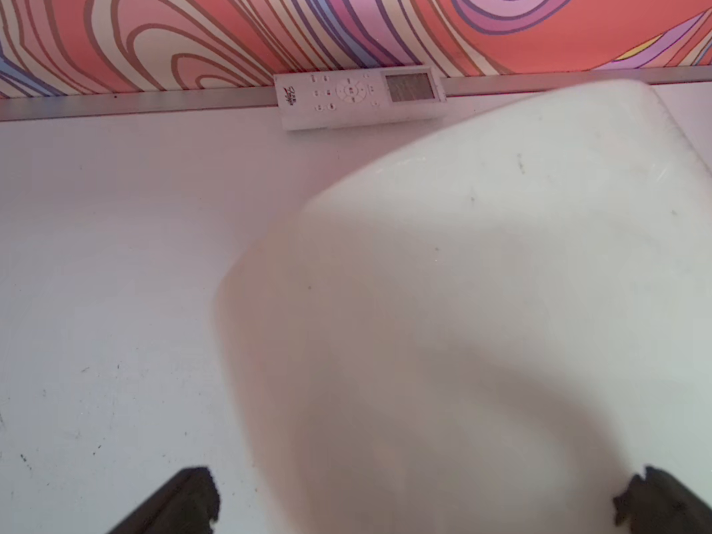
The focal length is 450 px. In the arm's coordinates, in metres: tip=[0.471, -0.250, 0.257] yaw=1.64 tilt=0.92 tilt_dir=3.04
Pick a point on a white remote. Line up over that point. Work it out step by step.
White remote: pixel (356, 97)
Spot straight below the gripper: (343, 472)
Error right in the picture ~ -0.009 m (as if seen from straight overhead; perspective puts the point's pixel right of the landing spot)
Error up in the picture ~ 0.284 m
Picture right, in the arm's axes = (cos(yaw), sin(yaw)) = (cos(1.64), sin(1.64)) = (-0.069, 0.998)
Picture up, in the arm's axes = (-sin(yaw), cos(yaw)) = (-0.998, -0.069)
Move = error right * picture right + error up * picture up = -0.009 * (-0.069, 0.998) + 0.284 * (-0.998, -0.069) = (-0.283, -0.029) m
Goal = tip + move = (0.471, -0.250) + (-0.283, -0.029) = (0.188, -0.279) m
Length of the move = sqrt((-0.283)**2 + (-0.029)**2) = 0.284 m
Lined up before the move (within 0.02 m)? 0.284 >= 0.02, so no
